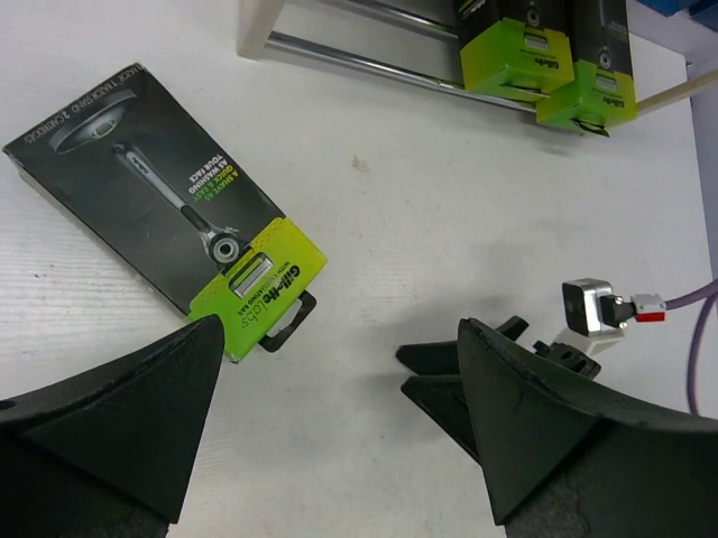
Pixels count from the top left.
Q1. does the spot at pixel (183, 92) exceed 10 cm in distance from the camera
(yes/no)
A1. Yes.

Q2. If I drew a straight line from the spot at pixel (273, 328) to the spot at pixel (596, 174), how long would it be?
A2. Approximately 48.4 cm.

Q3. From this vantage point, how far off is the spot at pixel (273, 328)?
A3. Approximately 32.1 cm.

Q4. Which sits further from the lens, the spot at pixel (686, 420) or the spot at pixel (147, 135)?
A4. The spot at pixel (147, 135).

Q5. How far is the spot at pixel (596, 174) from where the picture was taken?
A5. Approximately 57.4 cm.

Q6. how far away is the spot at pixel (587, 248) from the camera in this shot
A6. Approximately 54.9 cm.

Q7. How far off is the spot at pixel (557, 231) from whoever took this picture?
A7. Approximately 52.7 cm.

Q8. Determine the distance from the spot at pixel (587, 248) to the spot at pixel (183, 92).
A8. Approximately 48.5 cm.

